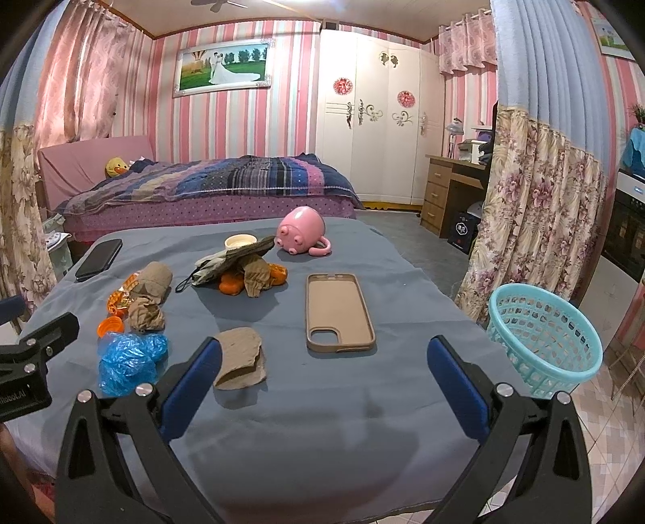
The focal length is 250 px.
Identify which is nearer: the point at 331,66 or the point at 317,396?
the point at 317,396

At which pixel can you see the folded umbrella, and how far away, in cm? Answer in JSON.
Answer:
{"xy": [235, 257], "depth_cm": 30.3}

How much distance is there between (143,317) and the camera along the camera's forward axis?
21.8cm

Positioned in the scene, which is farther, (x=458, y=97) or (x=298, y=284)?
(x=458, y=97)

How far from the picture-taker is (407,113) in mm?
2351

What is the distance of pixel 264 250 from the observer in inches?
13.28

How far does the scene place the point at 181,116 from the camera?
95.64 inches

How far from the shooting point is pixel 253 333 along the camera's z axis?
0.23 metres

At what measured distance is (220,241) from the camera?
1.511 ft

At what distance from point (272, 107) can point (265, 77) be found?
441 mm

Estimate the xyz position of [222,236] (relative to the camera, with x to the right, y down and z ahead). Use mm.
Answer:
(-202, -56, 466)

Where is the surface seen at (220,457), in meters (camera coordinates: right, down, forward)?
(-0.077, 0.145, 0.132)

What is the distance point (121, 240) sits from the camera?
427 mm

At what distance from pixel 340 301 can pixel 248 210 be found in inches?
42.50

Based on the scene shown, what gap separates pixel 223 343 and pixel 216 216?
1.18 meters

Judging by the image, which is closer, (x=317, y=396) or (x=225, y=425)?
(x=225, y=425)

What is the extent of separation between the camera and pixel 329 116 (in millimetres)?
2281

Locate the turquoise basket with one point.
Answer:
[544,343]

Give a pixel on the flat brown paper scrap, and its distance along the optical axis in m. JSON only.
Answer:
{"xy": [241, 359], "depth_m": 0.197}

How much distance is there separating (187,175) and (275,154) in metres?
1.83
